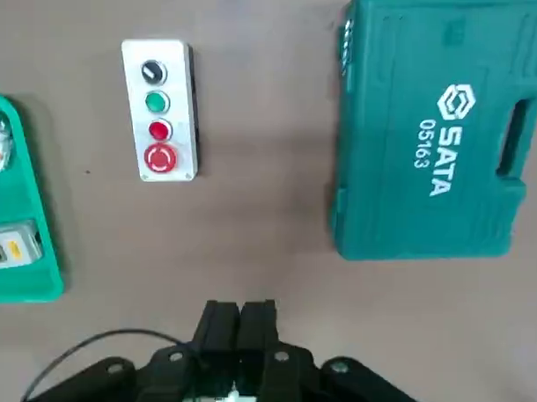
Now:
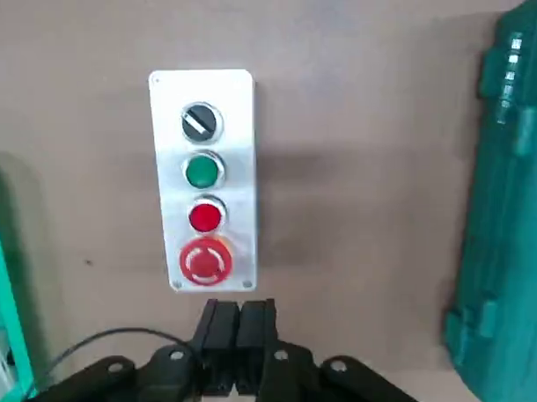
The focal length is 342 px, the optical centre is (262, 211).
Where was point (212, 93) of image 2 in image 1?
[160, 54]
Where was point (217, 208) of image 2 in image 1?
[165, 125]
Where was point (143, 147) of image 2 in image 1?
[121, 91]
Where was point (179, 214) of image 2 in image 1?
[143, 129]
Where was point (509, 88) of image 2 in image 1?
[345, 52]
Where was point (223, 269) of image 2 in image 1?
[170, 163]
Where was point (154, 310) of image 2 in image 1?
[133, 206]
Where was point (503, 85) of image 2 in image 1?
[343, 50]
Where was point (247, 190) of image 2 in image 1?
[184, 115]
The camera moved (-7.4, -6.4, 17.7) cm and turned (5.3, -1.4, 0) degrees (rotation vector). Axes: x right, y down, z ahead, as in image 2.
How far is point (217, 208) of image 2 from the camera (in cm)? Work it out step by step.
Match in image 1: (165, 125)
Lens distortion: small
With the camera's turn undone = (165, 125) rotated by (-5.3, 1.4, 0) degrees = (176, 158)
Disparity in y = 158 - 208 = -50 px
Pixels from centre = 158 - 211 = -53 px
Depth = (focal length * move down - pixels from centre * move ahead) / disparity = (342 * (-6.4) - (-53) * 17.7) / (-50) = (-2188.8 - (-938.1)) / (-50) = -1250.7 / (-50) = 25.0 cm
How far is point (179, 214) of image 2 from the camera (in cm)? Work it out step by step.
Match in image 1: (143, 129)
Lens distortion: small
With the camera's turn undone = (143, 129) rotated by (-5.3, 1.4, 0) degrees = (154, 162)
Disparity in y = 162 - 214 = -52 px
Pixels from centre = 162 - 211 = -49 px
Depth = (focal length * move down - pixels from centre * move ahead) / disparity = (342 * (-6.4) - (-49) * 17.7) / (-52) = (-2188.8 - (-867.3)) / (-52) = -1321.5 / (-52) = 25.4 cm
